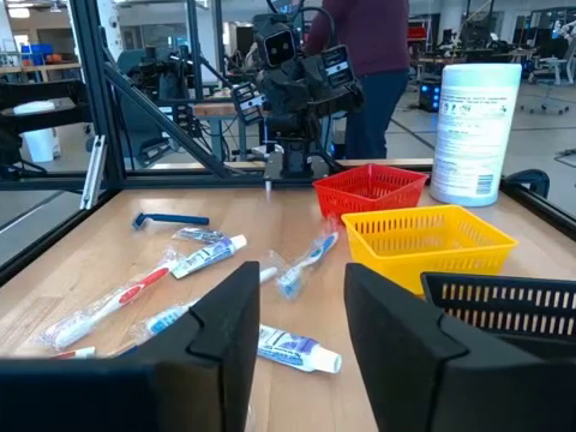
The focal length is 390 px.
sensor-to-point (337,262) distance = 19 inches
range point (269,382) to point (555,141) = 177 inches
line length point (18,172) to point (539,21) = 203 inches
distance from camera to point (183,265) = 18 inches
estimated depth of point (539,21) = 167 inches
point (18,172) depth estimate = 30 inches
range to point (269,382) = 12 inches
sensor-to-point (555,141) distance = 152 inches
